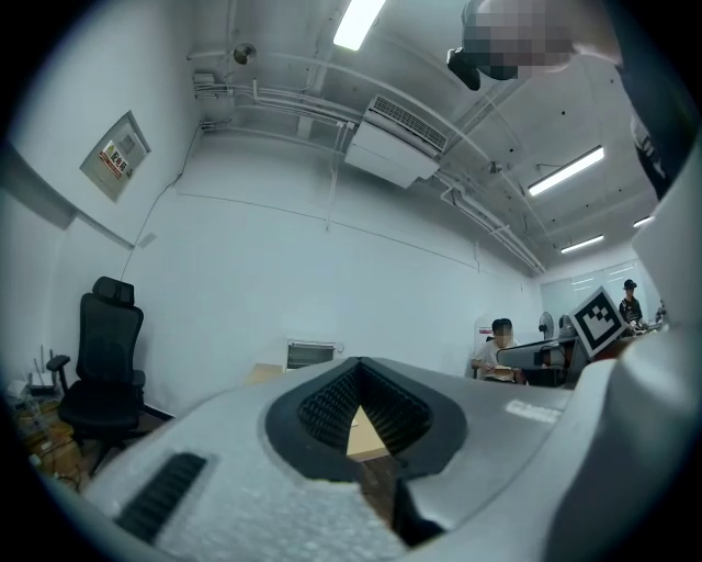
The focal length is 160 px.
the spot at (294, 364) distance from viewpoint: 1.00 m
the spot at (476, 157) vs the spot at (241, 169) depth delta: 0.54 m
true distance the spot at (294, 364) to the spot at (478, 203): 2.81 m
